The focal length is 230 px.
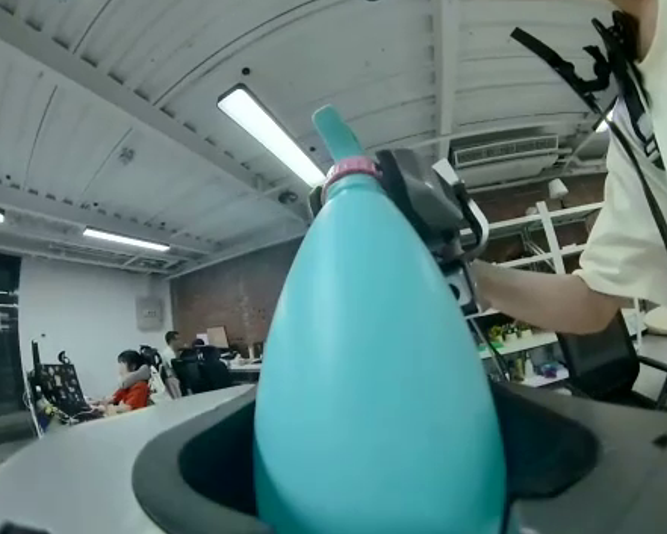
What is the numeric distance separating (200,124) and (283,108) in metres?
0.726

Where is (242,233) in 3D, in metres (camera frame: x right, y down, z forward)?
(-1.630, -0.594, 4.057)

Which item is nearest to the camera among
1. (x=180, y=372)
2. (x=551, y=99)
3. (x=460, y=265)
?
(x=460, y=265)

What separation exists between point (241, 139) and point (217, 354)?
200.7 cm

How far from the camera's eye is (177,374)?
7.764ft

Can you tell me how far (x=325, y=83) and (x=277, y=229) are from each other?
100.29 inches

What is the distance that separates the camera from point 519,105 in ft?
5.104

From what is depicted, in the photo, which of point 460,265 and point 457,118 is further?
point 457,118

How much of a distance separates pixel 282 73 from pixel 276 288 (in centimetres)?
292.4

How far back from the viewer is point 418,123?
1.961 metres

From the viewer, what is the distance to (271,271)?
12.372ft

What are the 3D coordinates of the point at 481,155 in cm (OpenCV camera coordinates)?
(159.8, -127.9, 206.9)

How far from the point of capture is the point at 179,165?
2112mm

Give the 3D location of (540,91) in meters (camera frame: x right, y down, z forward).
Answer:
(1.881, -1.741, 1.323)

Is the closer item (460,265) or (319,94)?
(460,265)

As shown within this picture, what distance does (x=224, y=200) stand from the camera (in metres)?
2.963

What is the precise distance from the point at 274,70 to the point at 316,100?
0.429 m

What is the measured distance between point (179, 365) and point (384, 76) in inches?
137.82

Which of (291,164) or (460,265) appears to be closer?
(460,265)

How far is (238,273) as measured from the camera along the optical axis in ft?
13.237

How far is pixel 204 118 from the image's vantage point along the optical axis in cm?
164.8

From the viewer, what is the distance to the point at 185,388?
91.69 inches

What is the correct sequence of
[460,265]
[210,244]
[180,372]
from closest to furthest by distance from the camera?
[460,265], [180,372], [210,244]
